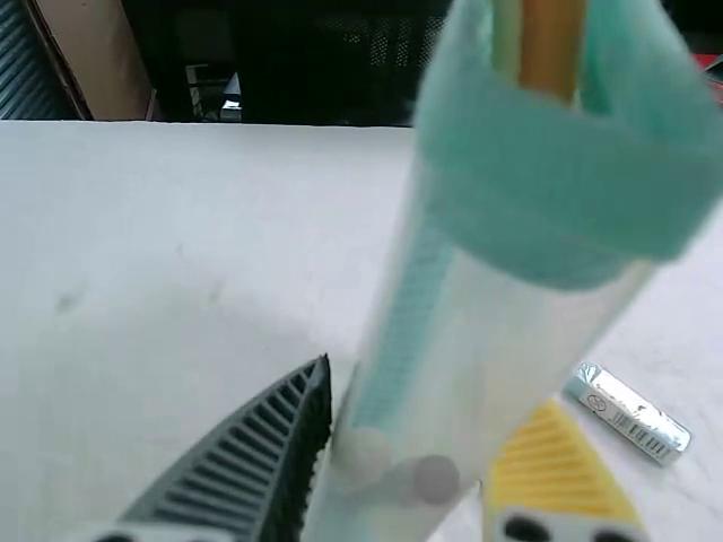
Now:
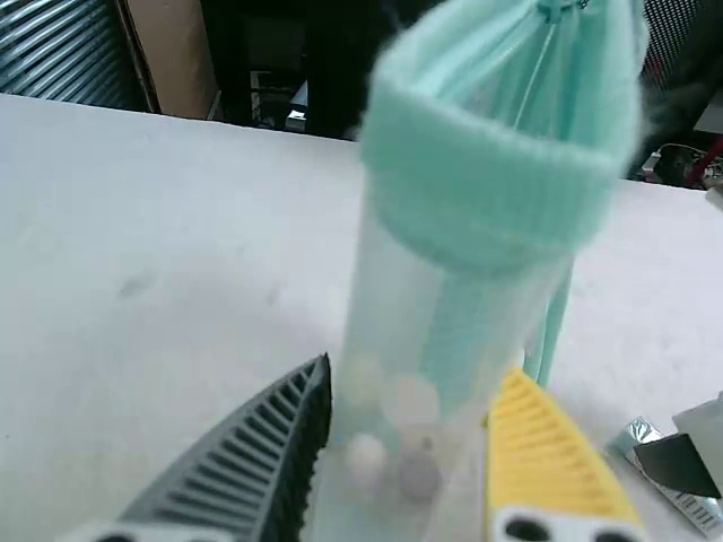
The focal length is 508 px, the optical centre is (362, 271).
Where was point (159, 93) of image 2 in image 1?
[88, 98]
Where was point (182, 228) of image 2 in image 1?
[116, 234]
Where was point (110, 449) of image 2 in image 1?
[62, 468]
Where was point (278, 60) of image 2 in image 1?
[212, 51]
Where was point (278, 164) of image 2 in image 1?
[212, 156]
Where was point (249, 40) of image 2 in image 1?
[178, 34]
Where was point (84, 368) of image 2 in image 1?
[26, 390]
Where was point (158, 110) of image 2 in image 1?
[89, 116]
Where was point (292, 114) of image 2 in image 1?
[226, 105]
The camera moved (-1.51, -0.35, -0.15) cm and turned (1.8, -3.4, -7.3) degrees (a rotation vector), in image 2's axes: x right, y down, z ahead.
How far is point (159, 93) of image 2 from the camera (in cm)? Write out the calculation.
In image 1: (88, 98)
Lens distortion: small
Corrected for the turn = (88, 98) rotated by (-1.8, 3.4, 7.3) degrees = (150, 90)
Disparity in x = 150 - 159 = -9 px, too small to triangulate
Estimated depth ~ 95.1 cm
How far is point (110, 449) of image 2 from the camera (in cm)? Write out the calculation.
In image 1: (62, 468)
Lens distortion: small
Corrected for the turn = (62, 468) rotated by (-1.8, 3.4, 7.3) degrees = (75, 442)
Disparity in x = 75 - 110 = -35 px
Pixels from centre = 75 - 362 = -287 px
Depth = (focal length * move right - pixels from centre * move ahead) / disparity = (508 * (-1.51) - (-287) * (-0.15)) / (-35) = (-767.08 - 43.05) / (-35) = -810.13 / (-35) = 23.1 cm
